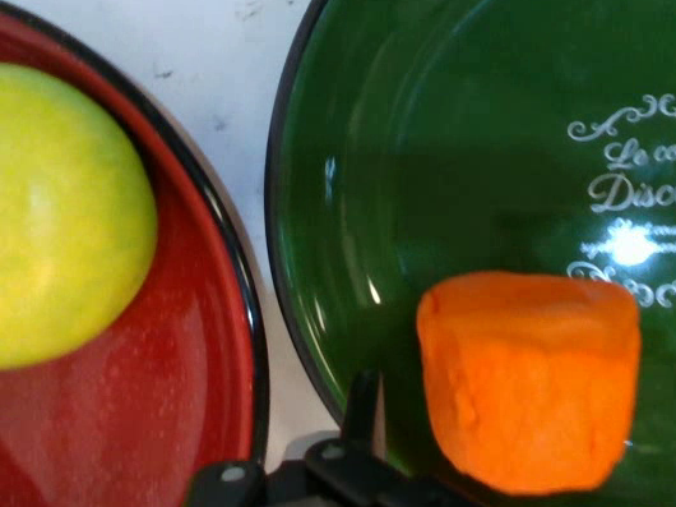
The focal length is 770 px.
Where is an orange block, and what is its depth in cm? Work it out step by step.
Location: (529, 385)
Endpoints: (528, 275), (528, 496)
Apparent span = 496 - 275 = 221 px
Real span: about 5.9 cm
Distance from the camera = focal length * real span / apparent span = 770 * 5.9 / 221 = 20.6 cm
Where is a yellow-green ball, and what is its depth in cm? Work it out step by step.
Location: (64, 219)
Endpoints: (79, 91), (79, 348)
Apparent span = 348 - 91 = 257 px
Real span: about 7.1 cm
Distance from the camera = focal length * real span / apparent span = 770 * 7.1 / 257 = 21.3 cm
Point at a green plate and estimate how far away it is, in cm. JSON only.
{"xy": [485, 142], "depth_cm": 24.6}
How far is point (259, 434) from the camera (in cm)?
23.2
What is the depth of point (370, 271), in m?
0.246
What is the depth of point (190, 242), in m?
0.242
